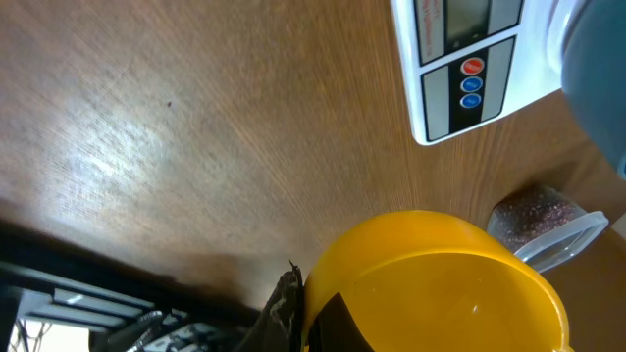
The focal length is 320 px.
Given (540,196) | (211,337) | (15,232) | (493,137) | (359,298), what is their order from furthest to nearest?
(540,196)
(211,337)
(493,137)
(15,232)
(359,298)

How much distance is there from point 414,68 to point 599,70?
0.083m

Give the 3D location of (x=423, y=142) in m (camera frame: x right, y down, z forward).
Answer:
(0.083, -0.025, 0.239)

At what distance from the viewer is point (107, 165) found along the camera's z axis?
0.181 metres

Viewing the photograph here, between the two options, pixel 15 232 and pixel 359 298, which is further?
pixel 15 232

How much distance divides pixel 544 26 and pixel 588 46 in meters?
0.038

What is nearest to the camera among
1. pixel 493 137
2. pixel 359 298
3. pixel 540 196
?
pixel 359 298

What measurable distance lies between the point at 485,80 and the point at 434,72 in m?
0.040

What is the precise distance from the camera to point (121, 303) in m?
0.263

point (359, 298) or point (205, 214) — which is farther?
point (205, 214)

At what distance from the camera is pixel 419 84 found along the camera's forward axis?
7.59 inches

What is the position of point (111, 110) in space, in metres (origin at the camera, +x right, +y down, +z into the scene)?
(-0.101, -0.033, 0.158)

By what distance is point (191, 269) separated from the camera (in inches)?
11.55

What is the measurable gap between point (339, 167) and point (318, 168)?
0.058 ft

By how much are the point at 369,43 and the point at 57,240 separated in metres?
0.238

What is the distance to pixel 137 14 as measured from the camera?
0.132 metres

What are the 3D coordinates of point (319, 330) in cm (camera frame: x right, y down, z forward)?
(0.1, 3.1, 6.4)

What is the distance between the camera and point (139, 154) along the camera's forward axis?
0.183 meters

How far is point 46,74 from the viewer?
5.41 inches

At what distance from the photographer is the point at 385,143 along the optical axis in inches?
9.75

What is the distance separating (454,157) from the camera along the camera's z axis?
29.6 cm

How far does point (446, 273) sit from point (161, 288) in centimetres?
28.3

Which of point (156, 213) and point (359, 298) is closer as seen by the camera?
point (359, 298)
